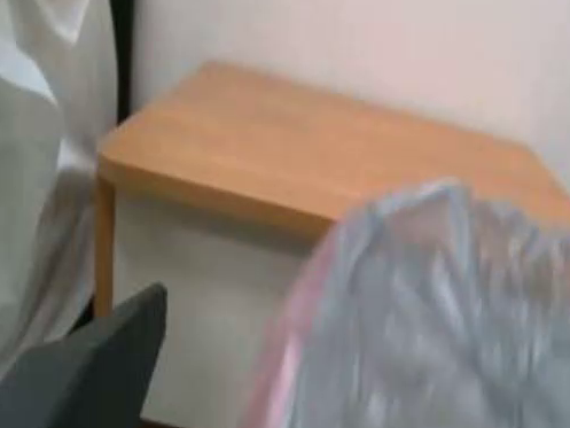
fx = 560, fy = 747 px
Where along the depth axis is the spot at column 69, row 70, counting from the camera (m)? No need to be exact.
About 0.49 m.
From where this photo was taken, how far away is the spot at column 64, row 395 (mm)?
About 88 mm.
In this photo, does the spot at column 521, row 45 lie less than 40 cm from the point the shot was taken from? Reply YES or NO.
NO.
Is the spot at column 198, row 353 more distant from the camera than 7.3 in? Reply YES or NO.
YES.
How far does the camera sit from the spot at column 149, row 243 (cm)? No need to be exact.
About 40 cm.
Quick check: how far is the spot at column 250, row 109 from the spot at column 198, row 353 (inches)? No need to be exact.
About 8 in.
